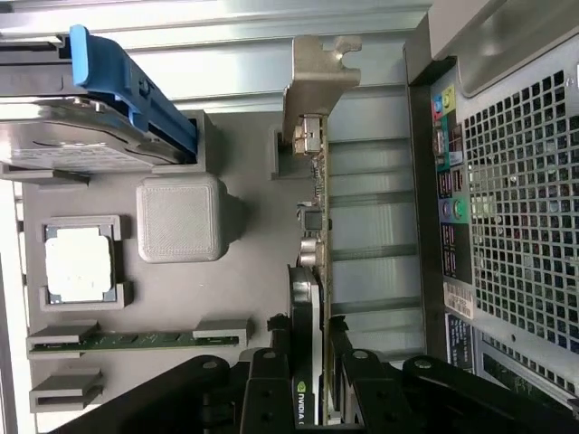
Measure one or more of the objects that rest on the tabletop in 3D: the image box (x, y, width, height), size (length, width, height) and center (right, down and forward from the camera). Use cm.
- gray plastic holder: [29, 368, 74, 45]; [3.9, 1.9, 2.2]; [-15.3, 12.0, 24.2] cm
- gray plastic holder: [26, 320, 74, 40]; [3.7, 1.9, 2.3]; [-15.4, 8.4, 24.1] cm
- gray plastic holder: [193, 319, 57, 29]; [3.6, 1.4, 2.5]; [-4.6, 7.9, 24.5] cm

